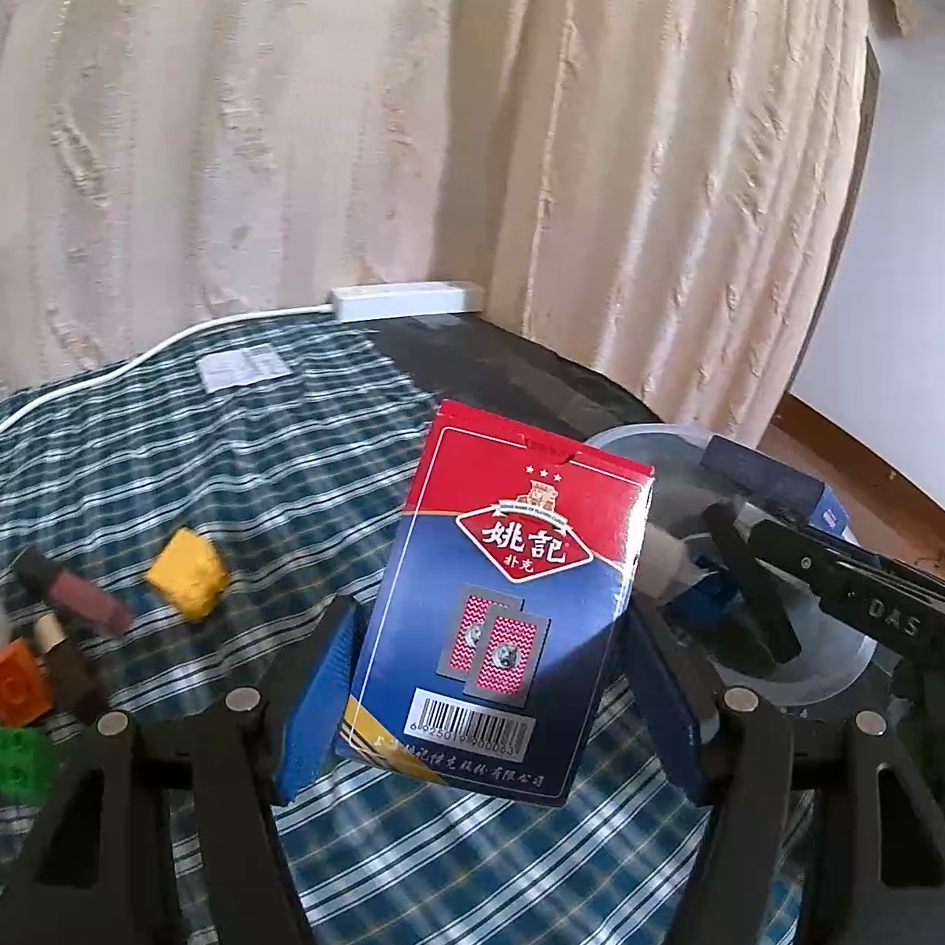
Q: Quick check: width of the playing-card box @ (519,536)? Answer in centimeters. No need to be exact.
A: 5 cm
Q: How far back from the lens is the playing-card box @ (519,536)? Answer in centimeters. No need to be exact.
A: 11 cm
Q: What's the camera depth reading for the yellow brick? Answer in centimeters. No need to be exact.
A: 18 cm
